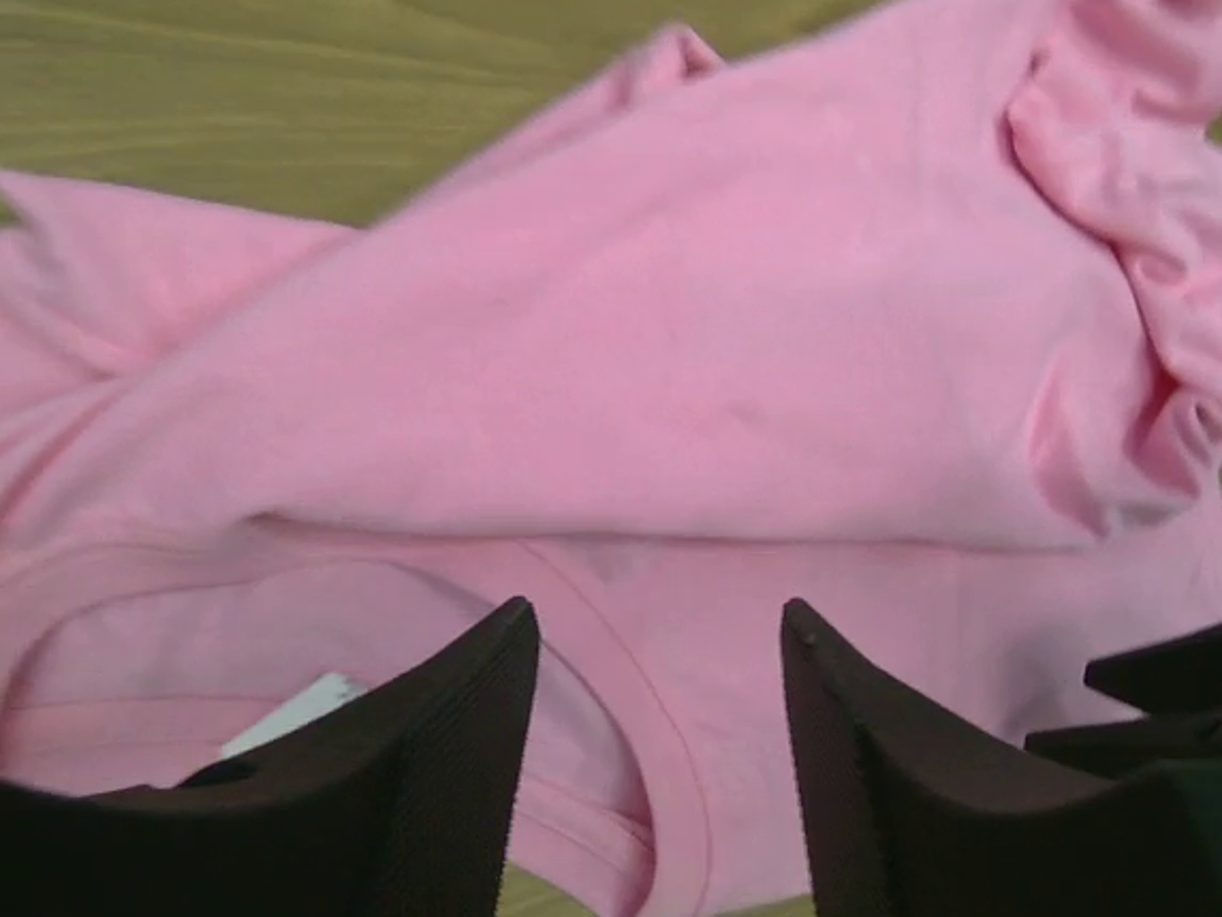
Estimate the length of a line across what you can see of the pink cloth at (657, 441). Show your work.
Actual size ≈ 25.9 cm
Opposite edges: (580, 90), (759, 902)
Size in the image = √((759 − 580)² + (902 − 90)²) = 831 px
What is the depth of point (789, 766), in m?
0.274
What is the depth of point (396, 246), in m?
0.211
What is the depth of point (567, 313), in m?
0.231
